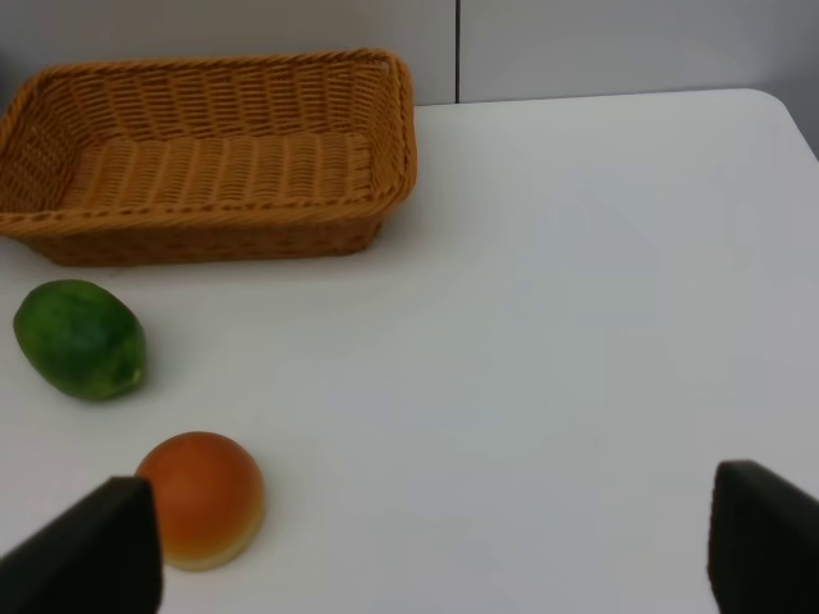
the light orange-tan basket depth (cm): 63.8
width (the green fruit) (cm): 8.1
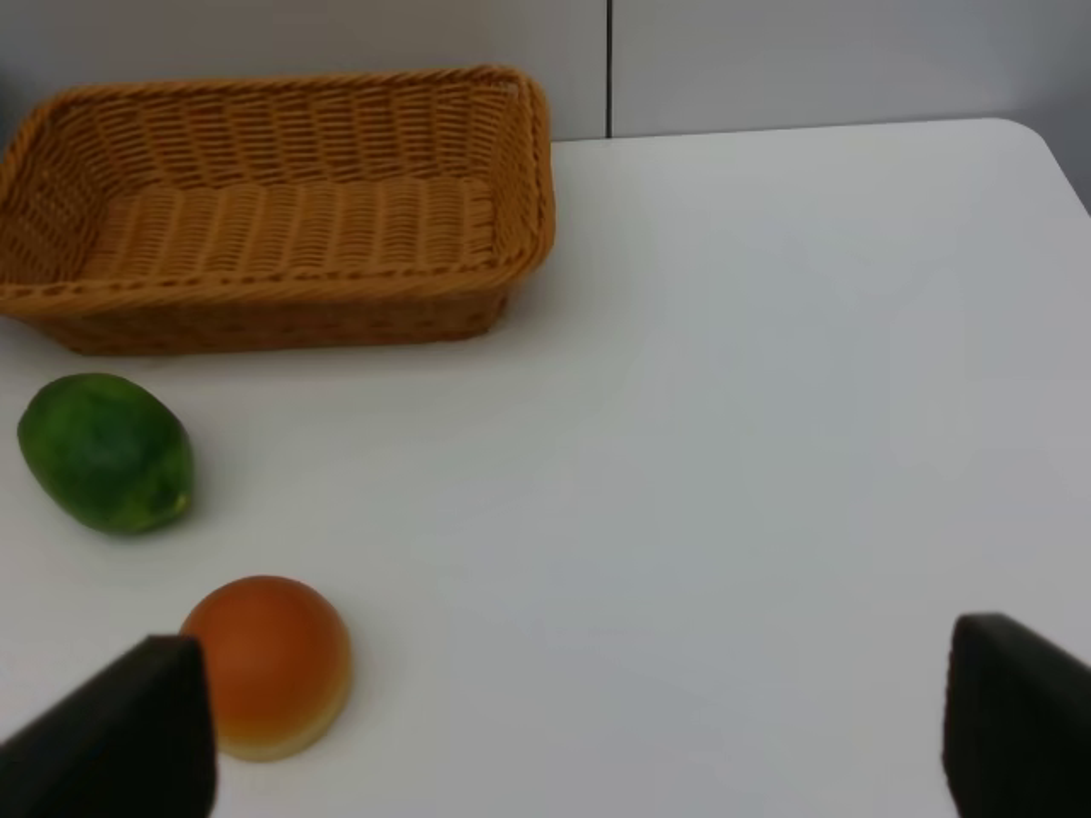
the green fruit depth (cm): 43.9
